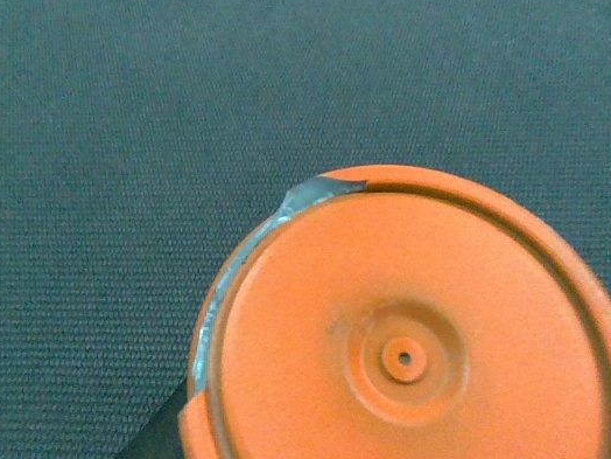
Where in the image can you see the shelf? no shelf in this image
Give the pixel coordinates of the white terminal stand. not found
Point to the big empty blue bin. no big empty blue bin in this image
